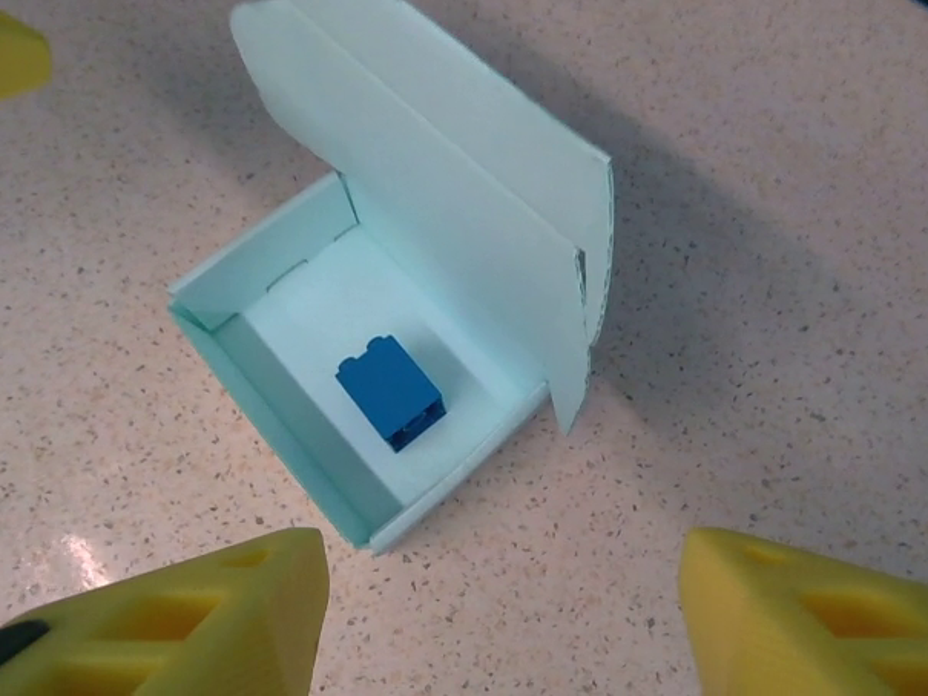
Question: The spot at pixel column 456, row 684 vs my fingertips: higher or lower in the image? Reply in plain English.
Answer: The spot at pixel column 456, row 684 is lower in the image.

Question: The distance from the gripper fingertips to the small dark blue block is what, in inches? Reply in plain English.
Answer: Looks like 7.2 inches.

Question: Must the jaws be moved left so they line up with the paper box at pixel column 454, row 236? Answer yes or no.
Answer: Yes

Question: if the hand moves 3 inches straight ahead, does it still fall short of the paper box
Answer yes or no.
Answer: Yes

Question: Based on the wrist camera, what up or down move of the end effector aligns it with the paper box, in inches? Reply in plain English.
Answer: Move 0.1 inches up.

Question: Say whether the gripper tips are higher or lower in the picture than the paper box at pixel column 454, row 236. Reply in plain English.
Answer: In the picture, the gripper tips appear lower than the paper box at pixel column 454, row 236.

